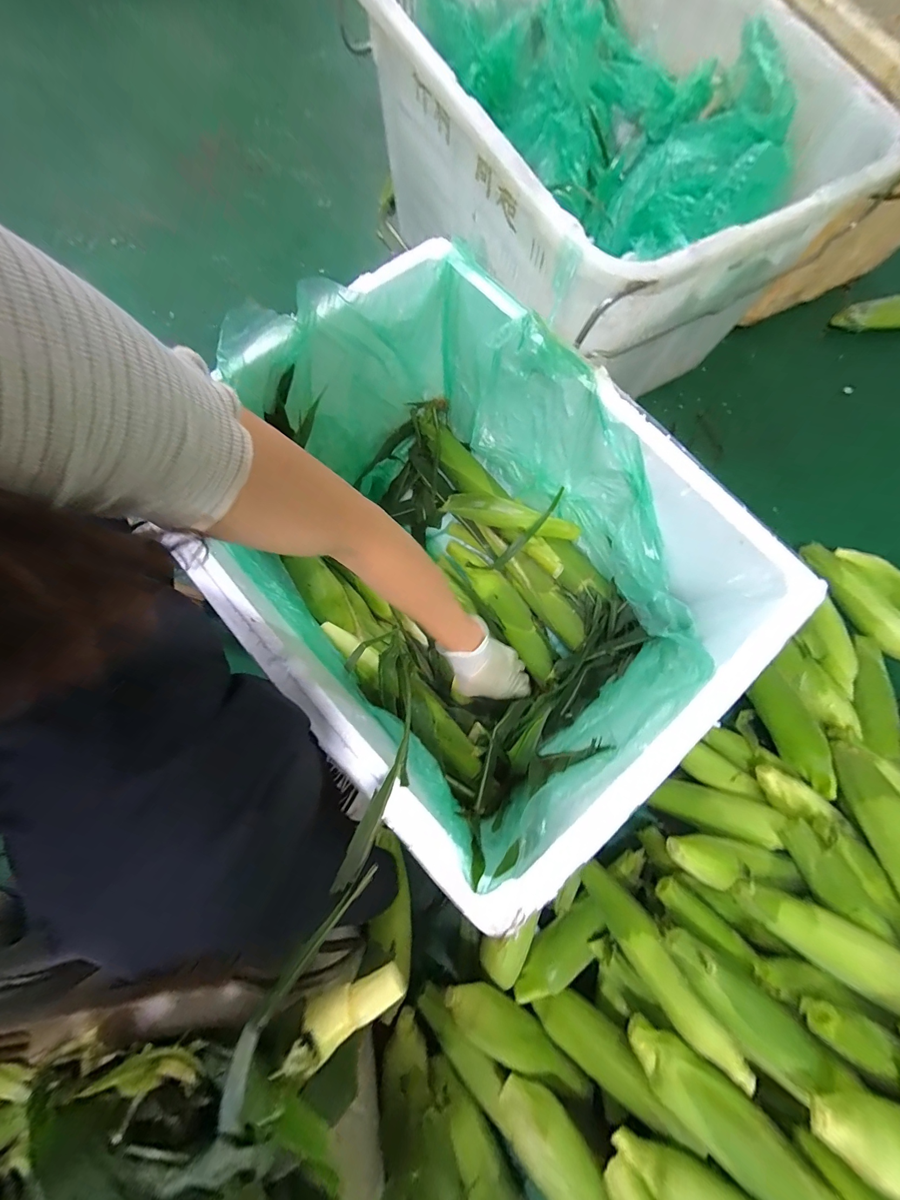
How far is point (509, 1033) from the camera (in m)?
0.49
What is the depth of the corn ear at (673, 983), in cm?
48.5
